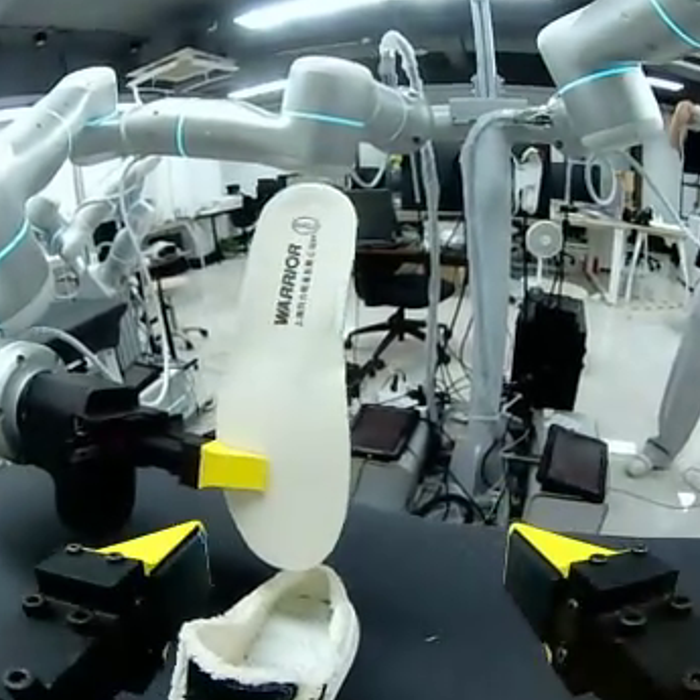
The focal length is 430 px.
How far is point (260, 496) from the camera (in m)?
0.252
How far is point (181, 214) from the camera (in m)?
5.362
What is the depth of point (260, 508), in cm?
25.2
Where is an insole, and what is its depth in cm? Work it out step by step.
Pixel: (297, 370)
Edge pixels: (224, 375), (344, 378)
Size in the image = sqrt((344 - 224)^2 + (378 - 375)^2) = 120 px
Physical size ≈ 7.4 cm
Depth = focal length * physical size / size in the image = 430 * 7.4 / 120 = 26.5 cm
